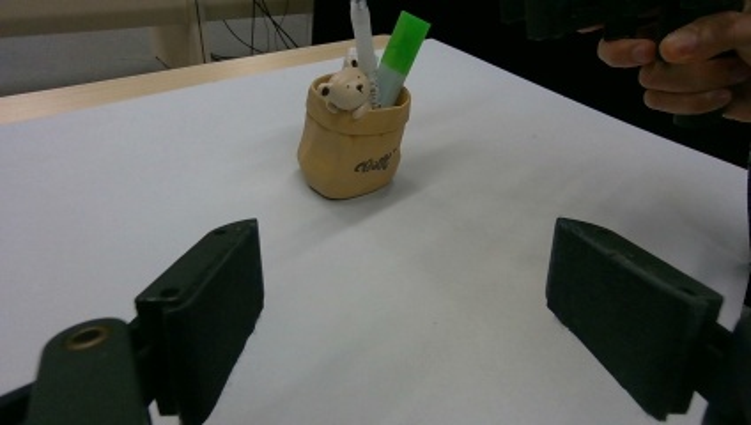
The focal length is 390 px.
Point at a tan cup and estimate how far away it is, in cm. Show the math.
Location: (348, 149)
Opposite edges: (304, 131), (400, 149)
Span in the image = √((400 − 304)² + (149 − 131)²) = 98 px
True span ≈ 7.4 cm
Distance = focal length × true span ÷ span in the image = 390 × 7.4 ÷ 98 = 29.4 cm
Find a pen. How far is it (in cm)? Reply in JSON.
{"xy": [365, 39], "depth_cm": 24.1}
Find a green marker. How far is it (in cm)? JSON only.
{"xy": [410, 30], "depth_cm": 27.9}
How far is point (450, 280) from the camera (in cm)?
26.2
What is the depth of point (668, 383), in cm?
6.9
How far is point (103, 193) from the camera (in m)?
0.274
